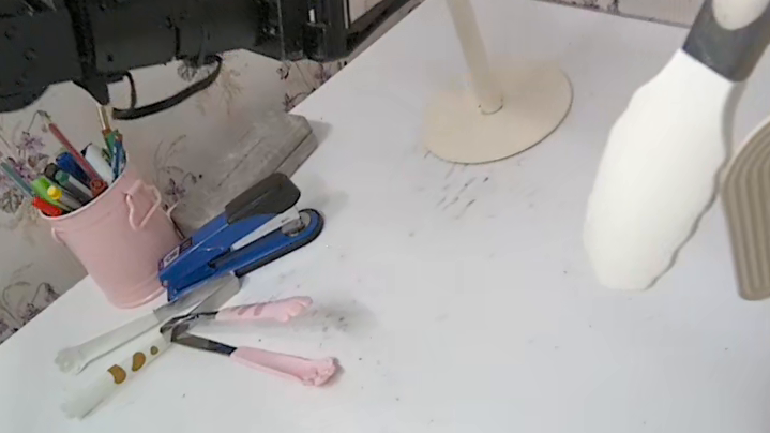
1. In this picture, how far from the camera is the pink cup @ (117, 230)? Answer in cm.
64.1 centimetres
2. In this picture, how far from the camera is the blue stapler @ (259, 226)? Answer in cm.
67.4 centimetres
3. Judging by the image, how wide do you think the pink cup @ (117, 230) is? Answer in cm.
8.7 centimetres
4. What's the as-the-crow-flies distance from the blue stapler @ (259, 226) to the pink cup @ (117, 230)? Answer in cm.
12.9 centimetres
